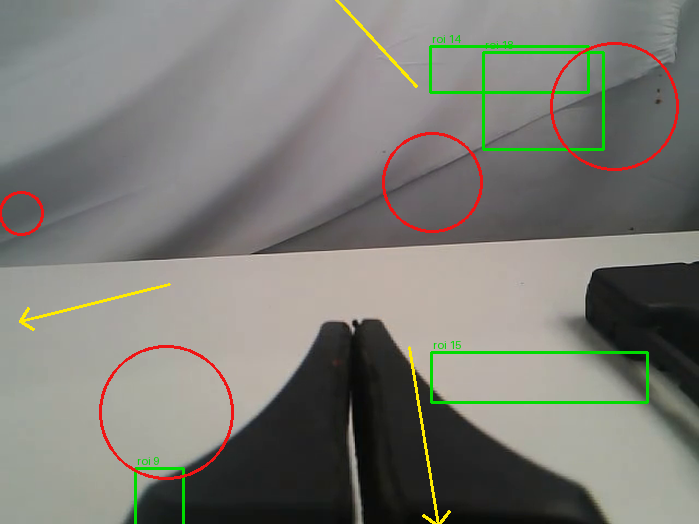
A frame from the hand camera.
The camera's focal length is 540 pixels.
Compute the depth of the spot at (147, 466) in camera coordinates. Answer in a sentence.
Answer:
The camera is separated from the spot at (147, 466) by 38.3 centimetres.
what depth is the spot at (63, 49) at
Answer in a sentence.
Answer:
From the viewpoint of this photo, the spot at (63, 49) is 82.2 centimetres away.
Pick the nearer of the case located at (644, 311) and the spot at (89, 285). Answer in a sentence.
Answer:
Between the spot at (89, 285) and the case located at (644, 311), the nearer to the camera turns out to be the case located at (644, 311).
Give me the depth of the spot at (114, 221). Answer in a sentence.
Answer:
The camera sees the spot at (114, 221) at a depth of 95.7 centimetres.
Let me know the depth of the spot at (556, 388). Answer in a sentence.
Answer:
The photo places the spot at (556, 388) at a depth of 45.9 centimetres.
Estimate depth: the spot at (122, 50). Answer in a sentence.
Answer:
From the viewpoint of this photo, the spot at (122, 50) is 83.2 centimetres away.
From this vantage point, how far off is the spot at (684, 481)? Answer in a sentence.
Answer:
From where the picture was taken, the spot at (684, 481) is about 36.4 centimetres away.
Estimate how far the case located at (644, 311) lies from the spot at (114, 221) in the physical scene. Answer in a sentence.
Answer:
Measured point to point, the spot at (114, 221) and the case located at (644, 311) are 83.4 centimetres apart.
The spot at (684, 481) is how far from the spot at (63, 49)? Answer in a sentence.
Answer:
The direct distance between the spot at (63, 49) and the spot at (684, 481) works out to 91.7 centimetres.
